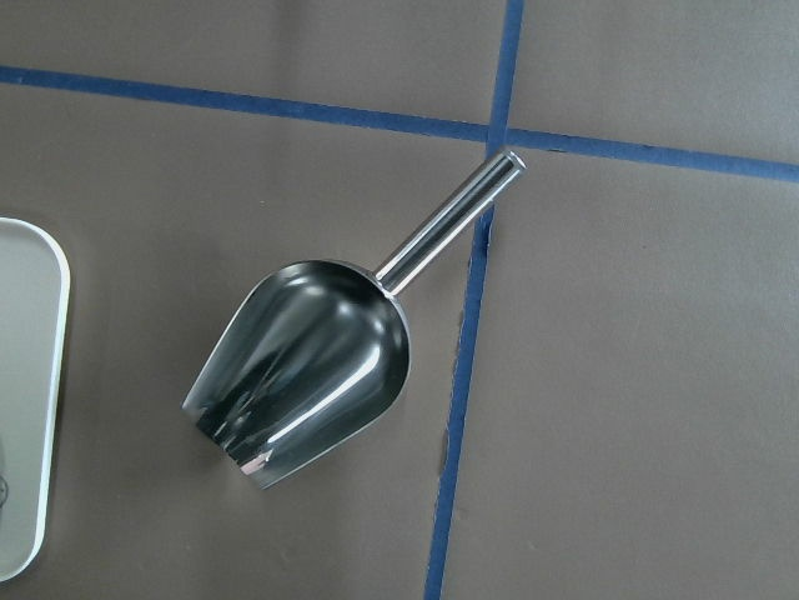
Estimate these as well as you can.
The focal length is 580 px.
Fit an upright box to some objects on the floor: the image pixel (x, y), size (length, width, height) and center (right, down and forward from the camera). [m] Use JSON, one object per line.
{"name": "metal scoop", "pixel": [317, 350], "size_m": [0.229, 0.095, 0.056], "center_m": [-0.026, 0.007, 0.324]}

